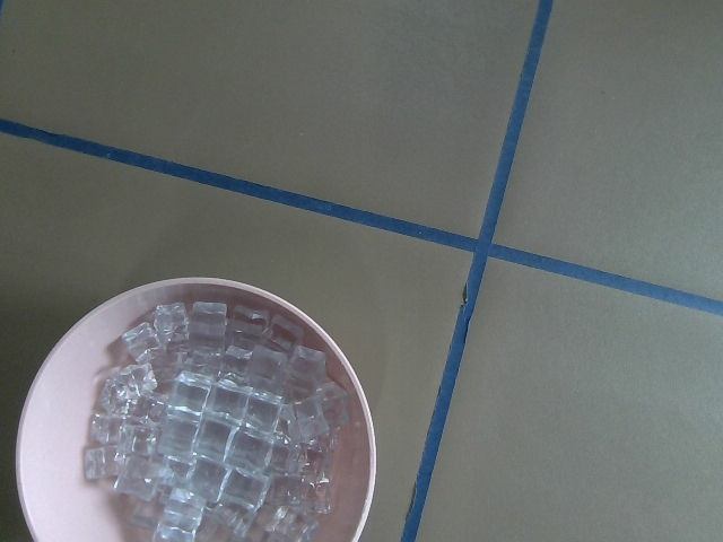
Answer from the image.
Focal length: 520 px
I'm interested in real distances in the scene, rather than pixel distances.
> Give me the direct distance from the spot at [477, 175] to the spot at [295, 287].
It's about 6.3 inches.
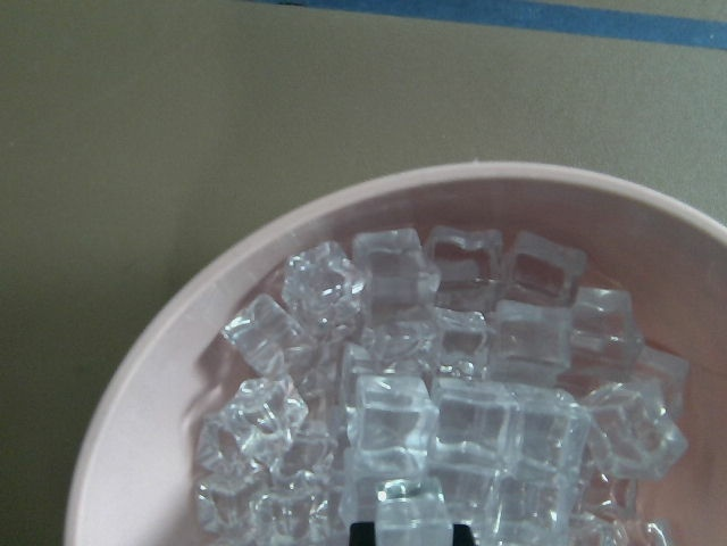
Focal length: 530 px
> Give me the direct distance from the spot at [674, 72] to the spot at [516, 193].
It's about 5.1 inches.
